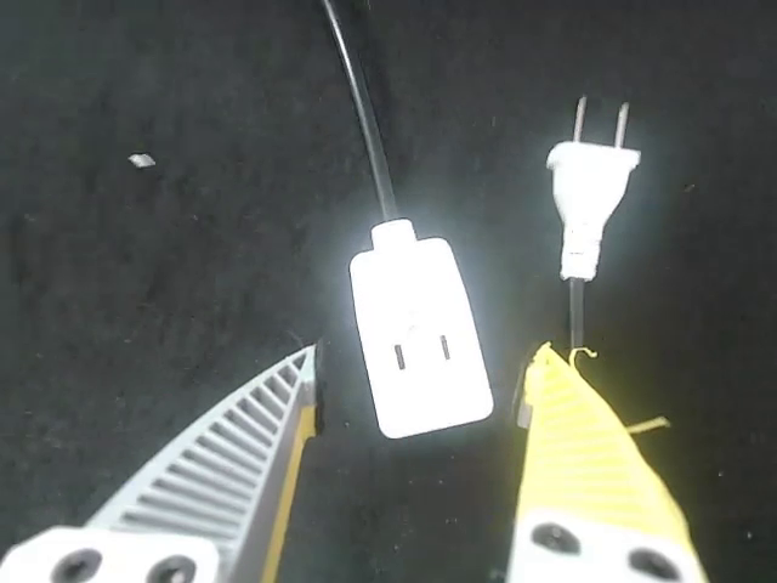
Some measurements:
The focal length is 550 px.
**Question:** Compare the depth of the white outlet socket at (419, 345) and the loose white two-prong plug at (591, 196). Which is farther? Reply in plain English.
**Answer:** Of the white outlet socket at (419, 345) and the loose white two-prong plug at (591, 196), the more remote from the camera is the loose white two-prong plug.

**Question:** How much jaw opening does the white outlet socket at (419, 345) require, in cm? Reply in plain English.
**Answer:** The width of the white outlet socket at (419, 345) is 3.0 cm.

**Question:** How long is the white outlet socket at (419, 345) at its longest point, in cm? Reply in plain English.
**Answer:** The physical length of the white outlet socket at (419, 345) comes to roughly 5.5 cm.

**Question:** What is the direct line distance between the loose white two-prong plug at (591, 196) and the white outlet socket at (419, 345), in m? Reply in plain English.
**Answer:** The segment joining the loose white two-prong plug at (591, 196) and the white outlet socket at (419, 345) has a length of 0.071 m.

